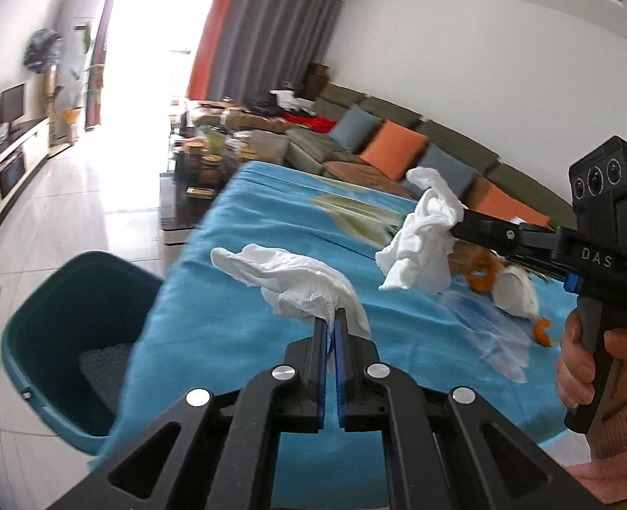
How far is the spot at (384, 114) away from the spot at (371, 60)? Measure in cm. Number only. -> 101.4
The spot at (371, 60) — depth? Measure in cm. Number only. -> 246.1
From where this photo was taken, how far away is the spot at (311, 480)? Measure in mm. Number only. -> 110
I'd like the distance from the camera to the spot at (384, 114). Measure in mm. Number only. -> 2102
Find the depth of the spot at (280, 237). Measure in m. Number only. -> 0.284
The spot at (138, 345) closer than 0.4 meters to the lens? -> Yes.
